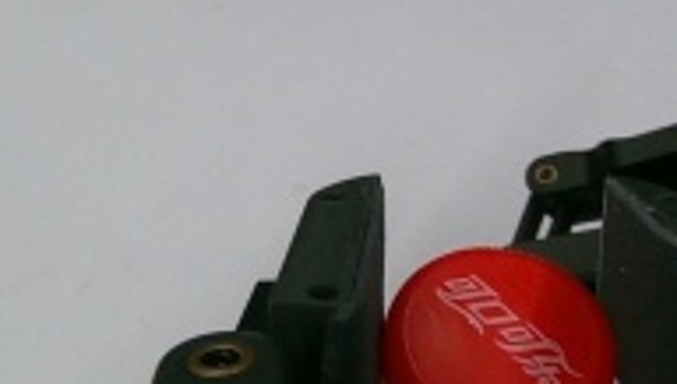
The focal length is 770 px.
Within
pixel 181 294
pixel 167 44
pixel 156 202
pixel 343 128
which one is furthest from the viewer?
pixel 167 44

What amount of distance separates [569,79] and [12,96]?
0.907 feet

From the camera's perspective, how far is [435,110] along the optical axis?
0.385 m

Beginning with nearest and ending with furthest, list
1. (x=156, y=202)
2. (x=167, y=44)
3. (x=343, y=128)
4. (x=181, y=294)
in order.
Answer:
(x=181, y=294), (x=156, y=202), (x=343, y=128), (x=167, y=44)

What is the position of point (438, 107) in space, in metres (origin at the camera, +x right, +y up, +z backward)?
(0.052, 0.043, -0.388)

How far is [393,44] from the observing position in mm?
417

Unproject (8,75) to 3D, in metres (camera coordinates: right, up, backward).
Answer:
(-0.155, 0.055, -0.393)

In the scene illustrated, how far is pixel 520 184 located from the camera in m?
0.355

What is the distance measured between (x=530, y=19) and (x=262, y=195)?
0.645 ft

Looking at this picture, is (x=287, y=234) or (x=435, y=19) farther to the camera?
(x=435, y=19)

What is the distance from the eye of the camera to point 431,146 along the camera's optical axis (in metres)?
0.370

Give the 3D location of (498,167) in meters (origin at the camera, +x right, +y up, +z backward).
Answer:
(0.078, 0.012, -0.362)

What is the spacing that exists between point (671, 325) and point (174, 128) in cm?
31.4

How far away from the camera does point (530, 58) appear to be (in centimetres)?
41.4

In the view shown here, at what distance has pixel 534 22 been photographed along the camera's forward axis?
0.434 metres

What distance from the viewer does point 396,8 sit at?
43.8 cm

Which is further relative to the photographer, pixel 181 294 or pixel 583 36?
pixel 583 36

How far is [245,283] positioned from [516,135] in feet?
0.503

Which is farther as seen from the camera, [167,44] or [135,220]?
[167,44]

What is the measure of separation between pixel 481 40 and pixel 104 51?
0.196 meters

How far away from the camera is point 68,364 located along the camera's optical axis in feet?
0.969

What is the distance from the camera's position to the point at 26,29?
414 mm

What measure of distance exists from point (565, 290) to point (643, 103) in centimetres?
33.3
